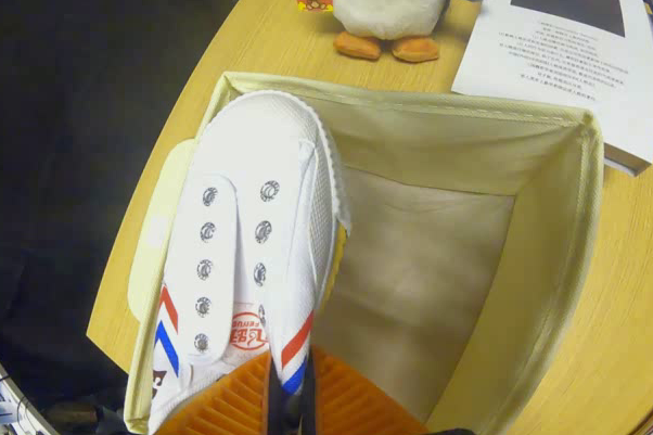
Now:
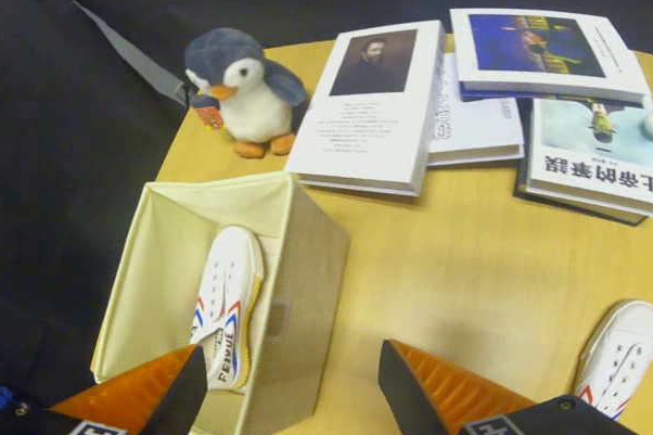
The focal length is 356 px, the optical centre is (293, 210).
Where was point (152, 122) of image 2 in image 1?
[182, 7]
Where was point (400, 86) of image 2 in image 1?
[617, 28]
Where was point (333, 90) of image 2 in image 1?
[515, 1]
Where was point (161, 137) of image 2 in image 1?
[194, 21]
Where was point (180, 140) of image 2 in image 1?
[238, 20]
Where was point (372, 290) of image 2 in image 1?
hidden
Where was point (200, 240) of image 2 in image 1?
hidden
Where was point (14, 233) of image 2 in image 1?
out of view
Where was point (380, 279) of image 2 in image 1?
hidden
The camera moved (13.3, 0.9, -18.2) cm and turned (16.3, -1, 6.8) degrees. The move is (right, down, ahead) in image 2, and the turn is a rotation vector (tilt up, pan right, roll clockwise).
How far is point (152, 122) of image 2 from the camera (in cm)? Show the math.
In image 1: (182, 7)
Lens distortion: too large to triangulate
Depth ~ 102.6 cm
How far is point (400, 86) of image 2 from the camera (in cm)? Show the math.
In image 1: (617, 28)
Lens distortion: too large to triangulate
Depth ~ 39.0 cm
